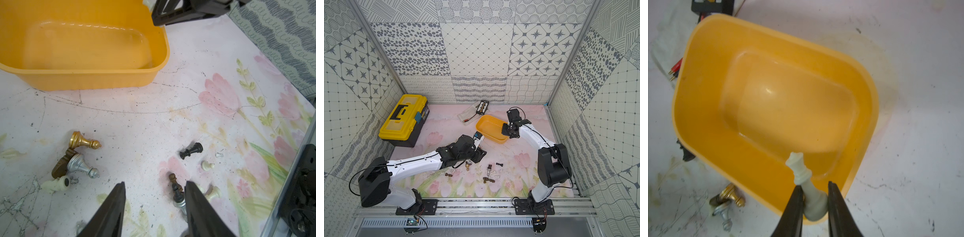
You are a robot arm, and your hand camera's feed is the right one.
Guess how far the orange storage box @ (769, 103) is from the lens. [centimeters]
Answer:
about 21.3cm
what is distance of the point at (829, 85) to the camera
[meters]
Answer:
about 0.181m
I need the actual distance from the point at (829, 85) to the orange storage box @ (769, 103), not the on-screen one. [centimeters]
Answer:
about 9.7cm
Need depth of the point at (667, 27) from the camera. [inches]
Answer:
about 10.5in
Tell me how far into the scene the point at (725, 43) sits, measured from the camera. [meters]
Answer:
about 0.200m
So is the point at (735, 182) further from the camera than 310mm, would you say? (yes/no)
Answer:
no
